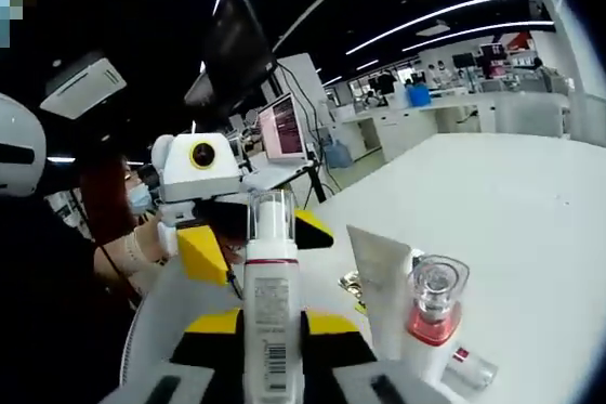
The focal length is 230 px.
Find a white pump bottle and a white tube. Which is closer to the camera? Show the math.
White pump bottle: pixel (274, 308), depth ≈ 10.0 cm
White tube: pixel (382, 275), depth ≈ 14.5 cm
Comparison: 10.0 < 14.5
Closer: white pump bottle
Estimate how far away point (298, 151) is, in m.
0.733
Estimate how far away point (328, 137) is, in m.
3.891
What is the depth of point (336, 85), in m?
5.026
